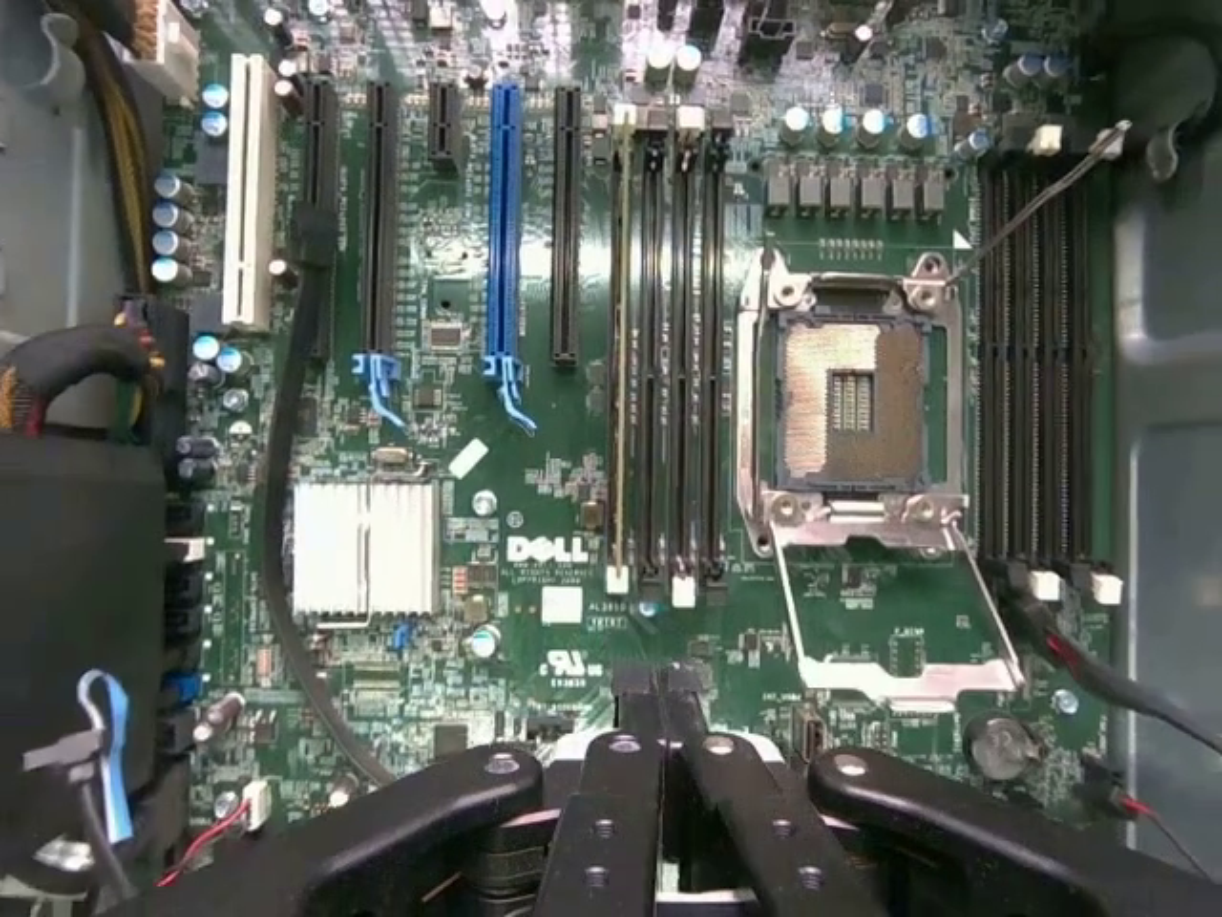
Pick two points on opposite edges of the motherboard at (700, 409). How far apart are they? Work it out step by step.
Actual span ≈ 30.8 cm
Edges: (192, 411), (1110, 409)
Span in pixels = sqrt((1110 - 192)^2 + (411 - 409)^2) = 918 px
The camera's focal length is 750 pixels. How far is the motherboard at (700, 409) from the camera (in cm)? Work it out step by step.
Distance from the camera = focal length * actual span / span in pixels = 750 * 30.8 / 918 = 25.2 cm
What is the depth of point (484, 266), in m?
0.250
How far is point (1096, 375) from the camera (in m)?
0.254
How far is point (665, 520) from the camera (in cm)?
24.6
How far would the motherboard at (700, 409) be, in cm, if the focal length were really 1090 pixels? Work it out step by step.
Distance from the camera = focal length * actual span / span in pixels = 1090 * 30.8 / 918 = 36.6 cm
